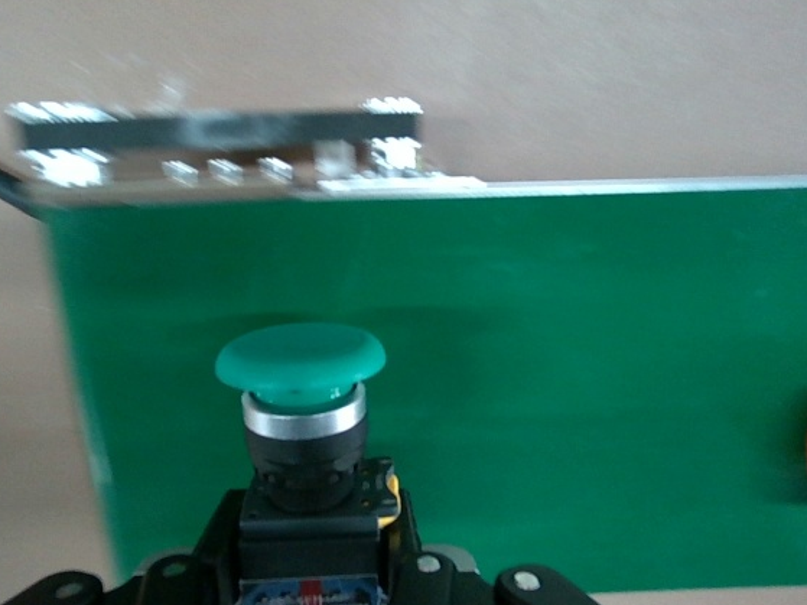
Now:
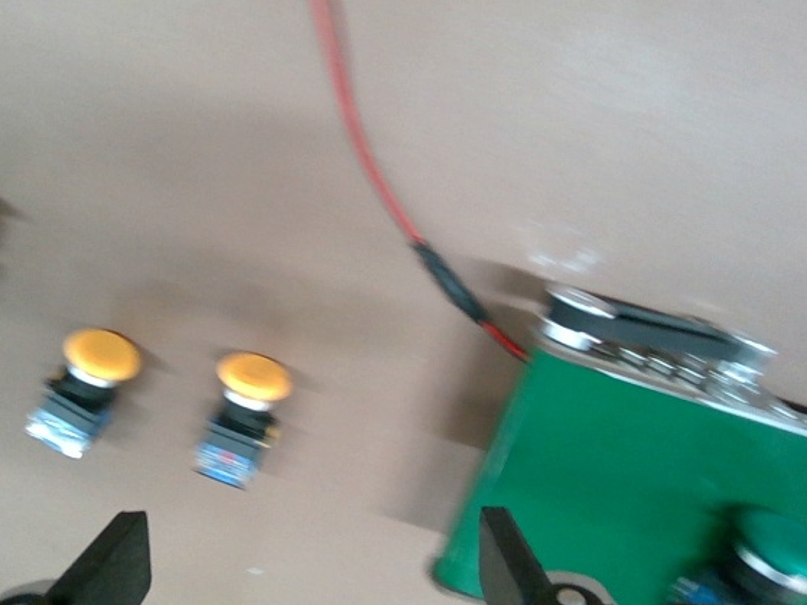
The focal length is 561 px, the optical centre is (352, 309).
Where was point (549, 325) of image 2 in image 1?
[37, 164]
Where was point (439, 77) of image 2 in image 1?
out of view
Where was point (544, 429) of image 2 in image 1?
[107, 323]
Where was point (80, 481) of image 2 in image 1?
out of view
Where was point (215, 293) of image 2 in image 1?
out of view
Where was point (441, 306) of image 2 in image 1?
[29, 227]
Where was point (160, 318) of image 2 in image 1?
out of view
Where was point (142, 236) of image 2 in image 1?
out of view
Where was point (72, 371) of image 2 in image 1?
out of view
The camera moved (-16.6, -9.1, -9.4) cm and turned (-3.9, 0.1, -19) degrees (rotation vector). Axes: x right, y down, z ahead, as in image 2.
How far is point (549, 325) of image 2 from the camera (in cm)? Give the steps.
Same point in image 1: (37, 164)
Lens distortion: small
Corrected for the turn = (37, 164) rotated by (3.9, -0.1, 19) degrees = (100, 25)
Disparity in x = 100 - 549 = -449 px
Pixels from centre = 100 - 352 = -252 px
Depth = (focal length * move right - pixels from centre * move ahead) / disparity = (561 * (-16.6) - (-252) * (-9.4)) / (-449) = (-9312.6 - 2368.8) / (-449) = -11681.4 / (-449) = 26.0 cm
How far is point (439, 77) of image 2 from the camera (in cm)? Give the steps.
Same point in image 1: out of view, so can't triangulate
Estimated depth ≈ 28.0 cm
